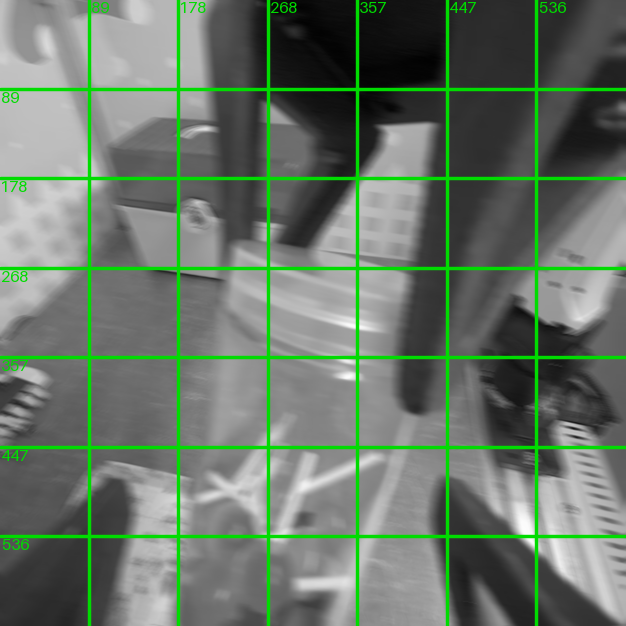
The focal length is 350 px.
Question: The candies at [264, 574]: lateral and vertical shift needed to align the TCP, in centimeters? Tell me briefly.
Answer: 0.4 cm left and 1.0 cm down in the tool frame.

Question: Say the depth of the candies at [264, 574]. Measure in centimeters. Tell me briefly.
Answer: The candies at [264, 574] sit about 8.9 cm away.

